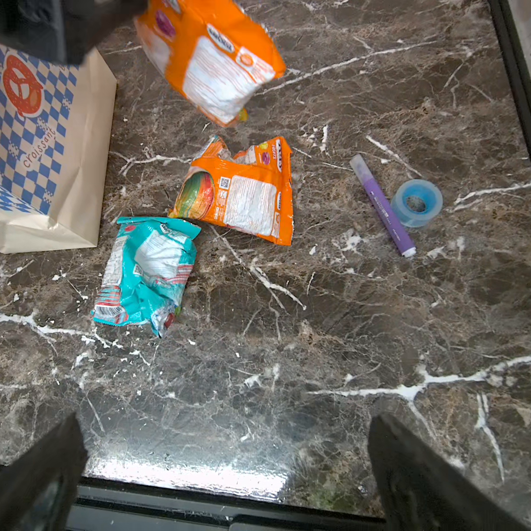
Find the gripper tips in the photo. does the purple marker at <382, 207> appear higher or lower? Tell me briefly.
In the photo, the purple marker at <382, 207> appears higher than the gripper tips.
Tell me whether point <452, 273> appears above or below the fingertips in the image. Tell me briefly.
Point <452, 273> appears above the fingertips in the image.
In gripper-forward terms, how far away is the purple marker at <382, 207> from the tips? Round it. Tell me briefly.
To be level with the purple marker at <382, 207>, the gripper must still advance 28 cm.
